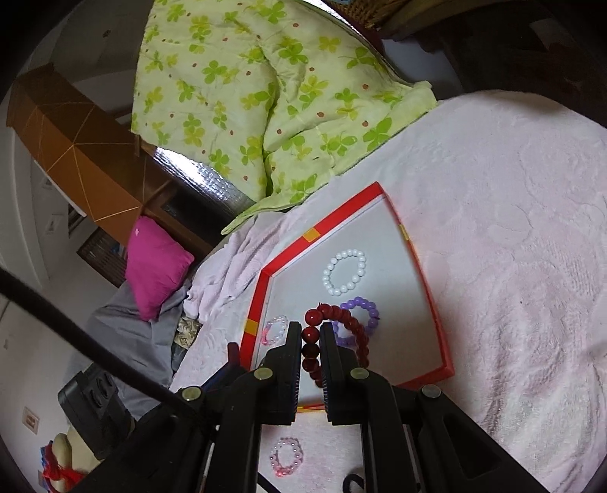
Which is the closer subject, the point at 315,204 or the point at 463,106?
the point at 463,106

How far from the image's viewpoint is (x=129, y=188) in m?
0.782

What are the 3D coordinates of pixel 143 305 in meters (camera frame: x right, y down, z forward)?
(-0.679, 0.155, 0.781)

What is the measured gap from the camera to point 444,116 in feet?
1.083

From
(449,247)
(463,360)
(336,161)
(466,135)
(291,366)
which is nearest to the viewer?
(291,366)

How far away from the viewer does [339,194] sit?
1.499ft

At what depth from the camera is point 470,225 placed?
0.621ft

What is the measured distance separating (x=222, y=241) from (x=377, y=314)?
739mm

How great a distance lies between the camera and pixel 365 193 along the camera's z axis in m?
0.317

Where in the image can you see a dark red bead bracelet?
[353, 326]

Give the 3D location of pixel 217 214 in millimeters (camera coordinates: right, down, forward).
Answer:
(-445, -264, 1078)

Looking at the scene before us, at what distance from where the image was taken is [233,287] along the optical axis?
0.608m

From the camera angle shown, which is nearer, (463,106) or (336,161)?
(463,106)

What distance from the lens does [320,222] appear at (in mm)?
362

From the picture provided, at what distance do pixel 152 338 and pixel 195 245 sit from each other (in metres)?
0.440

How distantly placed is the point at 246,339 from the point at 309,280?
5.23 inches

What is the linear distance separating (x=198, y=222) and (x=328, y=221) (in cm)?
87.6

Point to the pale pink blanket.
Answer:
(512,227)

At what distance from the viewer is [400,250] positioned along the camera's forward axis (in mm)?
239
